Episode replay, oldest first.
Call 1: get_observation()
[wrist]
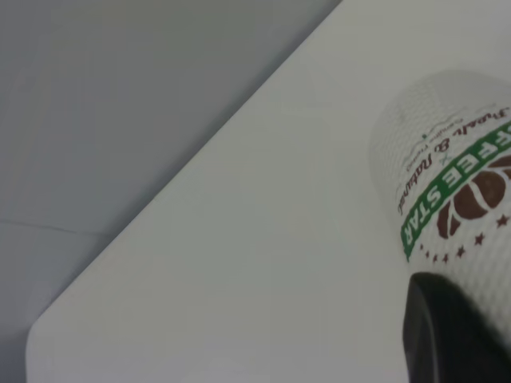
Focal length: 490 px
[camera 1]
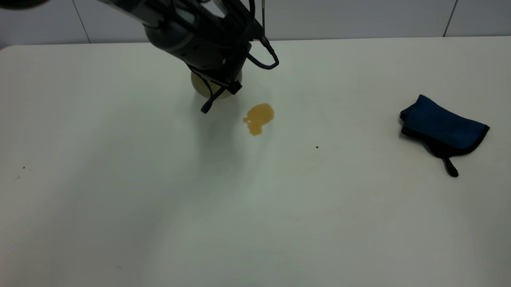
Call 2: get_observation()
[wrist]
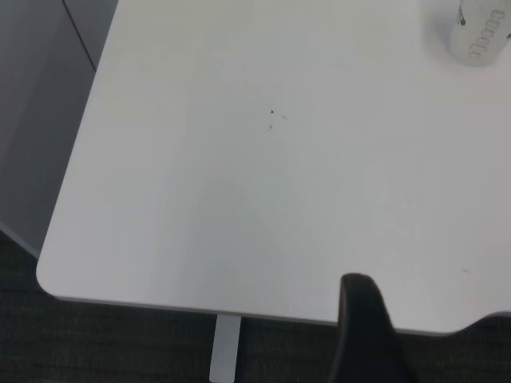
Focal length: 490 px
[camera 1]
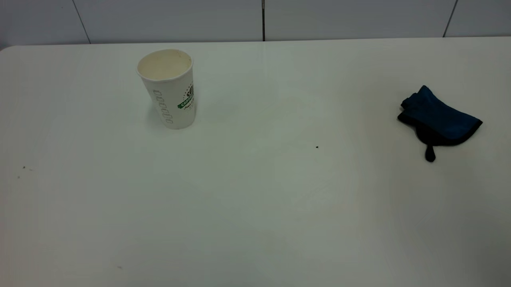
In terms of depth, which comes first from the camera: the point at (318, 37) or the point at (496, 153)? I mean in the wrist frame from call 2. the point at (496, 153)
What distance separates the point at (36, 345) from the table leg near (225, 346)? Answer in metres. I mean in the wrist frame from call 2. 0.539 m
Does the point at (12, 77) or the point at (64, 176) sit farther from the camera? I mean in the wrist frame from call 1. the point at (64, 176)
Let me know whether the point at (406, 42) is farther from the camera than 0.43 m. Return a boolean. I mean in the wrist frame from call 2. true
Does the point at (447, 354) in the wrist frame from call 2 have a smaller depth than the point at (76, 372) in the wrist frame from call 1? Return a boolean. false
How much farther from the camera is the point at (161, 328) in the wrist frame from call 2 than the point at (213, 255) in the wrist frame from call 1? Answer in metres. 1.049 m
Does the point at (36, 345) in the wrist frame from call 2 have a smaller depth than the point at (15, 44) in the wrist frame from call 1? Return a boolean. false
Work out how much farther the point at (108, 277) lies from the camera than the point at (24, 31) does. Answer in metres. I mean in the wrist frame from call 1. 0.177 m
